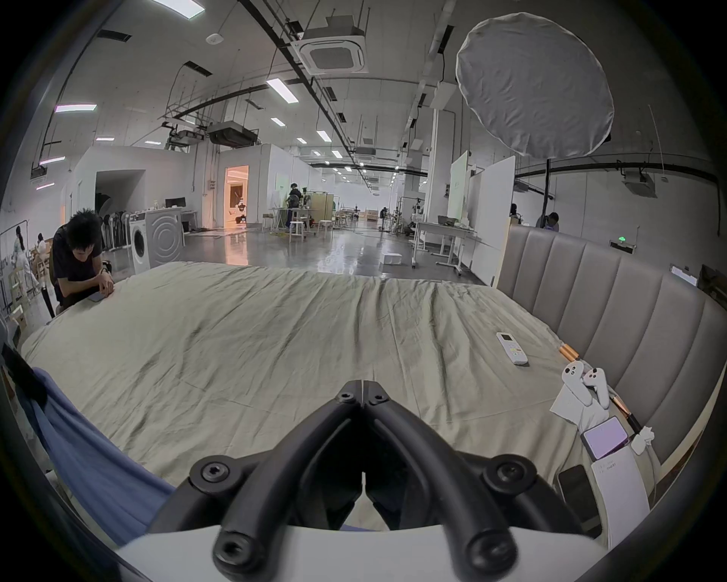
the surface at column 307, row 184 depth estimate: 6.78 m
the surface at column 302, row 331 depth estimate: 0.51 m
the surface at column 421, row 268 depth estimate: 3.30 m
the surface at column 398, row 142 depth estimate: 6.45 m
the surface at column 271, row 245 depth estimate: 4.15 m
